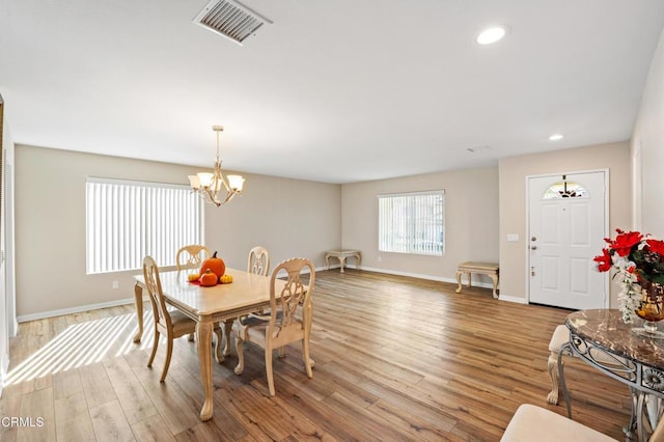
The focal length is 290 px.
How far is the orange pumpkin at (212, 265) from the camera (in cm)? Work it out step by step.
Edges: (200, 275), (222, 258)
Actual size ≈ 29.3 cm
Size in the image = sqrt((222 - 200)^2 + (275 - 258)^2) = 28 px
Depth = focal length * actual size / size in the image = 290 * 29.3 / 28 = 303.5 cm
